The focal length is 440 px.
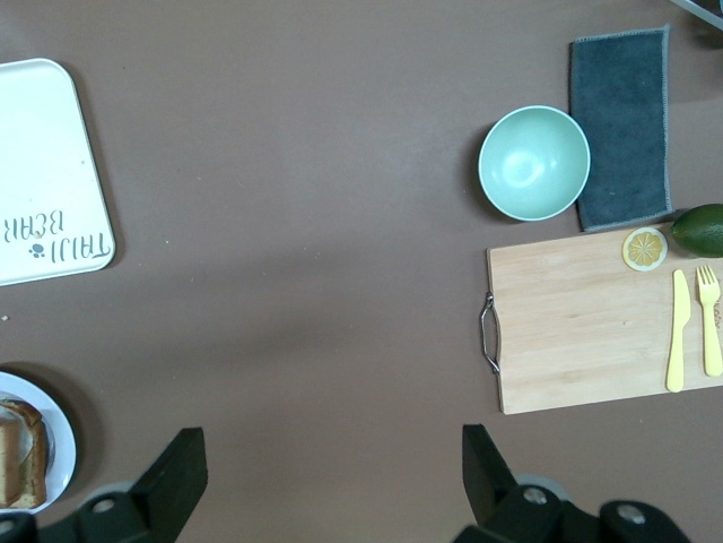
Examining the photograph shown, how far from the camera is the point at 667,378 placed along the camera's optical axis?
60.4cm

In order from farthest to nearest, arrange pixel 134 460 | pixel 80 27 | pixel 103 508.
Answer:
pixel 134 460 → pixel 80 27 → pixel 103 508

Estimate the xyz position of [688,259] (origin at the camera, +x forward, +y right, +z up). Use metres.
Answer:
(0.579, 0.434, 0.018)

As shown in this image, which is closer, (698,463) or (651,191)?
(651,191)

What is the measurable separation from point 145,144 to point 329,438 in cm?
47.0

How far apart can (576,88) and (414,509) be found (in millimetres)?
624

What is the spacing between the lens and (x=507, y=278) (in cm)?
58.2

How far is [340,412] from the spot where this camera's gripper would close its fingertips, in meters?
0.48

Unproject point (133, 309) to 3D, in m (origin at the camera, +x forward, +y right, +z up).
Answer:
(0.594, -0.315, -0.049)

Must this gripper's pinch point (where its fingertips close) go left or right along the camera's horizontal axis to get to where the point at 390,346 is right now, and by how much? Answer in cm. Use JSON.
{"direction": "right", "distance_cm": 4.7}

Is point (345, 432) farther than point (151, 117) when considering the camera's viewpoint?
Yes

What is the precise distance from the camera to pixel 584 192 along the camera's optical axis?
1.874 ft

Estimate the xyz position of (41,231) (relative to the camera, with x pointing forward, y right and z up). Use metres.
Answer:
(0.574, -0.428, 0.055)

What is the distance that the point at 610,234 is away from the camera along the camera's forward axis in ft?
1.88

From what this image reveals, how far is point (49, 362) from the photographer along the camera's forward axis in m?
0.61

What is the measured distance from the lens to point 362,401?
0.62 meters

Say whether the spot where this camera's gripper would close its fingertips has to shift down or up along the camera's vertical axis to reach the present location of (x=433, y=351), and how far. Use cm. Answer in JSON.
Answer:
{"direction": "down", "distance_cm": 4.8}

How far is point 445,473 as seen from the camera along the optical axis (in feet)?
2.09

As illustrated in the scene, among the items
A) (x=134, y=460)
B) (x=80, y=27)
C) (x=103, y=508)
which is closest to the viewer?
(x=103, y=508)

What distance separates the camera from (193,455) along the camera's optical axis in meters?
0.14

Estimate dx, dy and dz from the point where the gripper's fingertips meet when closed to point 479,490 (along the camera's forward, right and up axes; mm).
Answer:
(-37, 44, -3)

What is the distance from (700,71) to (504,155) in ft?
0.90

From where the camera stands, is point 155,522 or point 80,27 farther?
point 80,27

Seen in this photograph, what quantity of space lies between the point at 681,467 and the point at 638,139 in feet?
1.56

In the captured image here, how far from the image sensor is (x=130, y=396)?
24.20 inches

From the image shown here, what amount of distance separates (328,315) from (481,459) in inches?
18.94

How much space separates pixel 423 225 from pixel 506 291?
0.467ft
